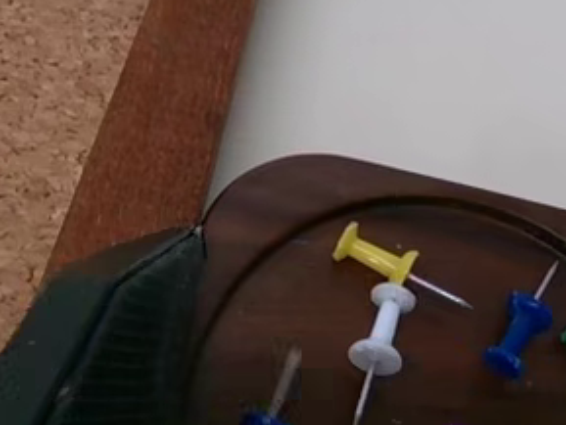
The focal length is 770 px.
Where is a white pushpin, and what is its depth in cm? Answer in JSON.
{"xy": [371, 355], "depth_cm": 12.3}
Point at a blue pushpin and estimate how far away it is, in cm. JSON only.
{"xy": [527, 312], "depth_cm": 13.7}
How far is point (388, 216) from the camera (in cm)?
14.0
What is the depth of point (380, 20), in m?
0.18
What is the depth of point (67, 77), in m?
0.13
